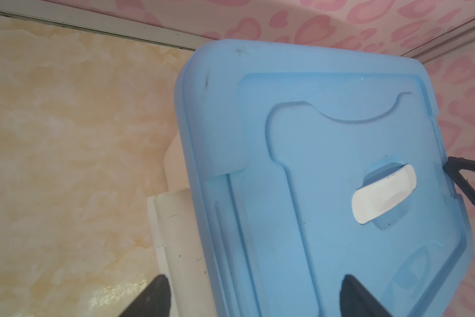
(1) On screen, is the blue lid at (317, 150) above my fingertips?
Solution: yes
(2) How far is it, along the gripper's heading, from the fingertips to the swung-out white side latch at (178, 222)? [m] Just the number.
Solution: 0.046
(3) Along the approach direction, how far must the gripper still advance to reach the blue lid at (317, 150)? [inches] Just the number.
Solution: 3.4
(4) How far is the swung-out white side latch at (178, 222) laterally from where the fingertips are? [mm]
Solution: left by 43
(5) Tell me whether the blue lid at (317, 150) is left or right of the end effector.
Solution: right
